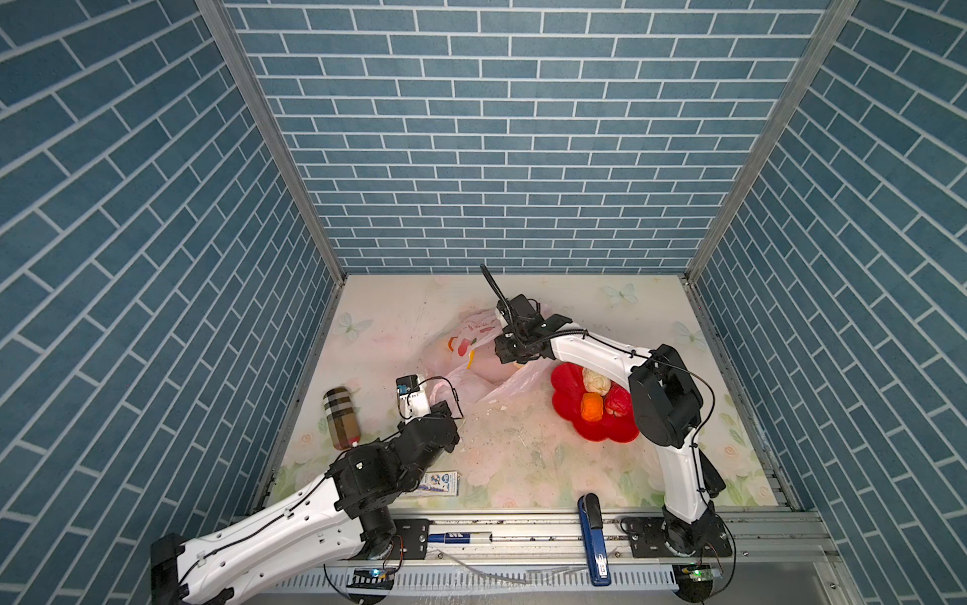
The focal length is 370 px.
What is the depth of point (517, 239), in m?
1.160
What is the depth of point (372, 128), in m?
0.896
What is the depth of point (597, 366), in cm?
62.2
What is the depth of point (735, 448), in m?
0.877
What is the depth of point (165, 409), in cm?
61.8
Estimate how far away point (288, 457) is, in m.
0.867
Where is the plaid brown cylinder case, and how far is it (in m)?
(338, 401), 0.912 m
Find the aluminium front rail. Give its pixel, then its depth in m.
(658, 538), 0.749 m
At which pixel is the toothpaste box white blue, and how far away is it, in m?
(437, 483), 0.811 m
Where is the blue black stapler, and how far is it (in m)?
(588, 503), 0.754 m
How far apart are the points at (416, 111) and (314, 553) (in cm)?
89.2
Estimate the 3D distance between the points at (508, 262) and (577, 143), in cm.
43.4
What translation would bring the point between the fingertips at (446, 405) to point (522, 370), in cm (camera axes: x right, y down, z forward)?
15.7, -6.0, 5.8
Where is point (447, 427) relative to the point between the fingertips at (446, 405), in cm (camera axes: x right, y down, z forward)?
3.0, -1.5, -18.8
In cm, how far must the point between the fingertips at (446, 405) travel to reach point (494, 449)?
19.9
